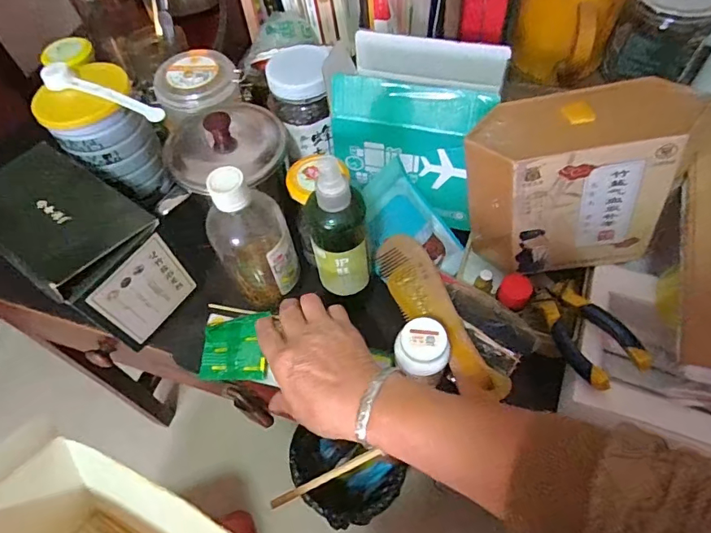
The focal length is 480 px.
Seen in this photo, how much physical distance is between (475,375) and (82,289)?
0.361 meters

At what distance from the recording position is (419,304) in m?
0.482

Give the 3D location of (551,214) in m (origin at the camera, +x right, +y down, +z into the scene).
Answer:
(0.175, -0.047, 0.431)

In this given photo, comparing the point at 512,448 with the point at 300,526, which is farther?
the point at 300,526

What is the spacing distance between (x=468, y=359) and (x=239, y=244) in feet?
0.789

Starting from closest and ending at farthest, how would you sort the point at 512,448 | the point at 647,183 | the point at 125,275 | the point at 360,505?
the point at 512,448 → the point at 647,183 → the point at 125,275 → the point at 360,505

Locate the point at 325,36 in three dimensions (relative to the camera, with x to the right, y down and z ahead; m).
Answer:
(-0.038, -0.297, 0.622)

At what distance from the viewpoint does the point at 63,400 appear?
122.8 centimetres

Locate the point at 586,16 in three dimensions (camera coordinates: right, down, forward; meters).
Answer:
(0.217, -0.235, 0.452)

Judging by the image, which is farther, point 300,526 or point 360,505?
point 300,526

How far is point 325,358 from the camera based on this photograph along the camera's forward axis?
37.3cm

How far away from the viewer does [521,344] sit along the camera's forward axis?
45.2 cm

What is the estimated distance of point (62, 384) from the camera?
1241 millimetres

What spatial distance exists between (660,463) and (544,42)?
1.372ft

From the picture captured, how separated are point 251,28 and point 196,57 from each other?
0.148 metres

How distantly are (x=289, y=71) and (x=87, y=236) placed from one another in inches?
9.99

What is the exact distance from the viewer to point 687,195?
0.435 meters

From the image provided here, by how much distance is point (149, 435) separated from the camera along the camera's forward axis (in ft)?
4.383

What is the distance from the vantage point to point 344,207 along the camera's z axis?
38.9cm

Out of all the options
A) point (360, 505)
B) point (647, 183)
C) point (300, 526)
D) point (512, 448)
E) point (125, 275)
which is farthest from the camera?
point (300, 526)

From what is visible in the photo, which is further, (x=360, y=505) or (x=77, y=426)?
(x=77, y=426)

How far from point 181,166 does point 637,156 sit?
417 mm

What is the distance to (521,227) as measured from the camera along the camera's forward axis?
44.1 centimetres
